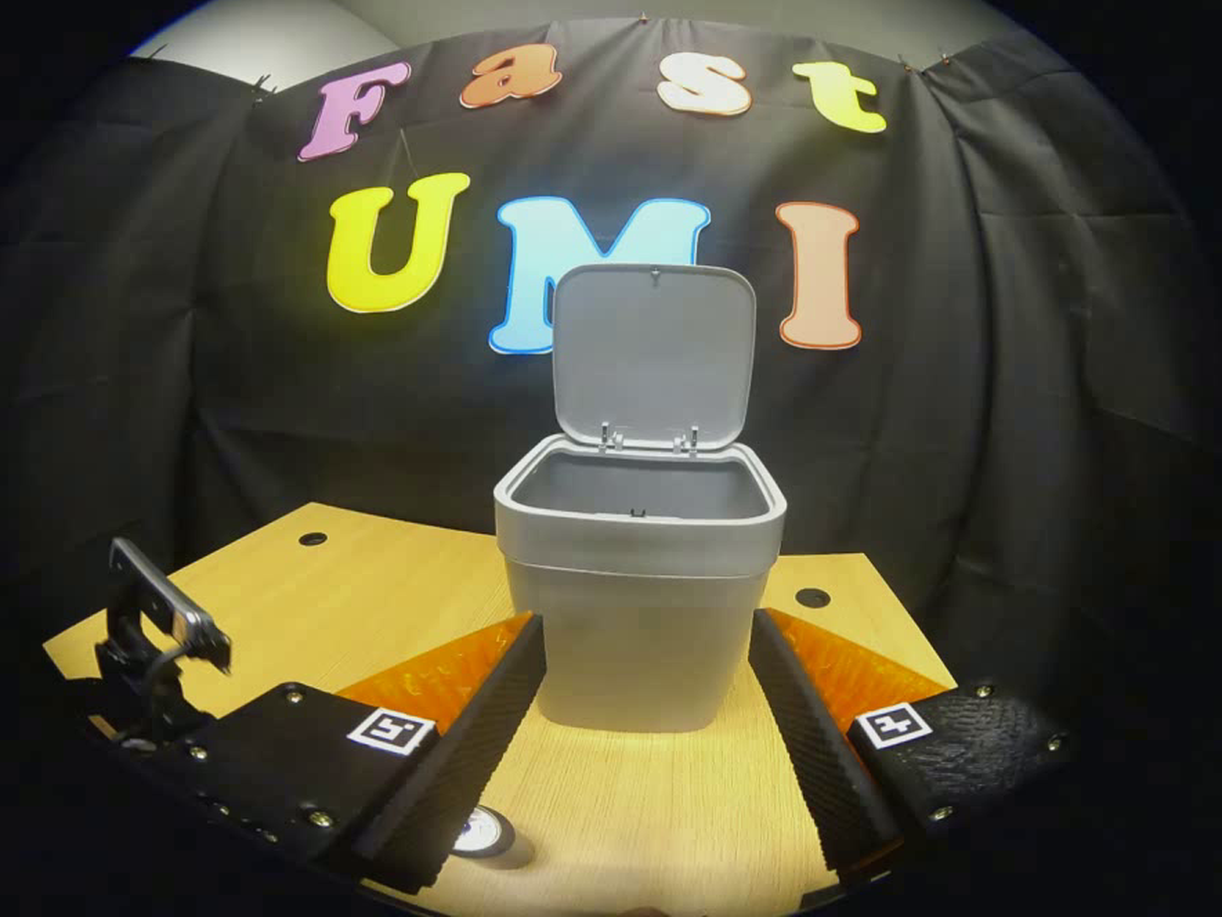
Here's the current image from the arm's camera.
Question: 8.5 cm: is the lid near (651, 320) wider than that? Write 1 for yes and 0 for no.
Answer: 1

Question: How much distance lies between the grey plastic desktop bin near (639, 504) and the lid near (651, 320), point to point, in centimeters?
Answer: Roughly 21.1 cm.

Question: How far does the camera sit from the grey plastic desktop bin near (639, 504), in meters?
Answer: Roughly 0.456 m.

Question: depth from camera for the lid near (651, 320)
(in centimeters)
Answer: Roughly 39.4 cm.

